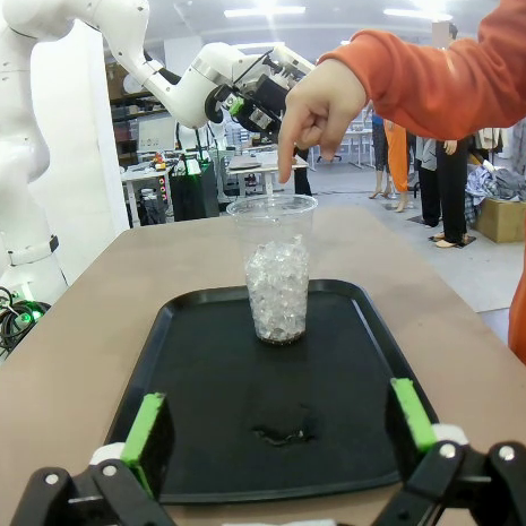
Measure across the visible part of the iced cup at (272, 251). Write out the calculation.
True size ≈ 15.2 cm
Edge pixels: (272, 196), (272, 343)
Size in the image = 343 - 196 = 147 px
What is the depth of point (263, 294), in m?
0.412
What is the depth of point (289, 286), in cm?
40.7
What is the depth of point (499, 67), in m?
0.372
